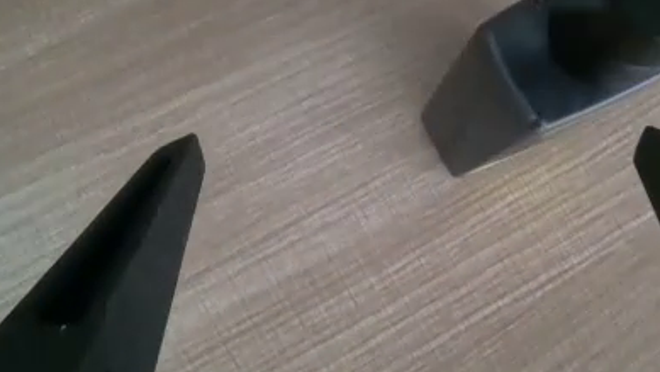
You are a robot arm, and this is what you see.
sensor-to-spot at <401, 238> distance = 9.3 in
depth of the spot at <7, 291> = 9.0 in
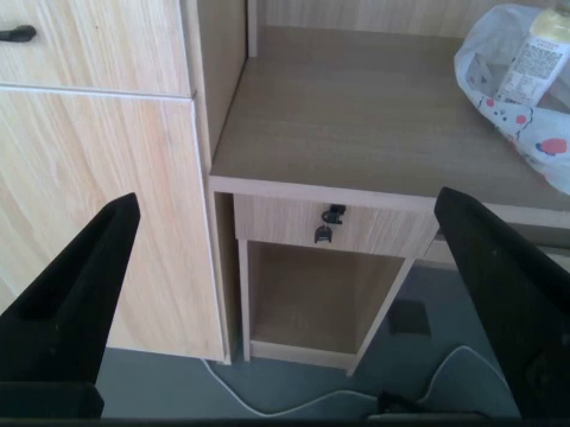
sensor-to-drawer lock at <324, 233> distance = 21.3 in
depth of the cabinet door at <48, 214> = 22.0 in
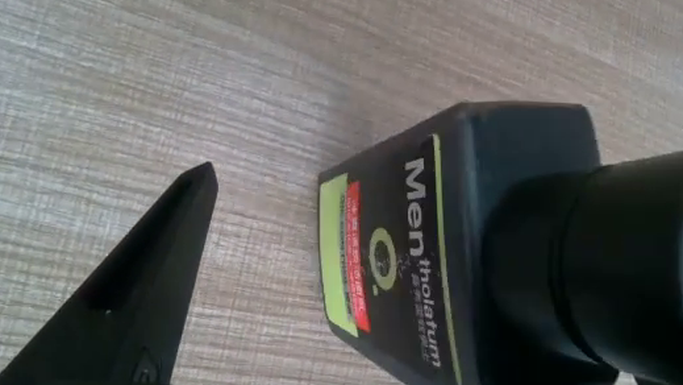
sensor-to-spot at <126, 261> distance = 3.4 in
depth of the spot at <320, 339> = 6.7 in
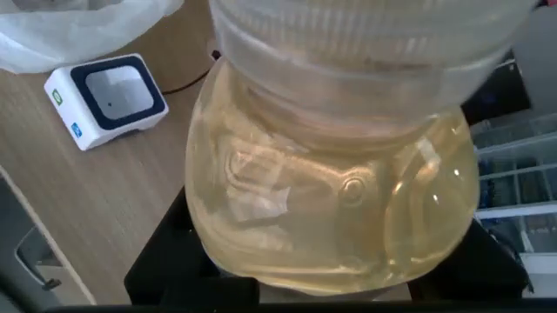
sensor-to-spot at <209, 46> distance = 22.3 in
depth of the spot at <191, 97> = 19.8 in
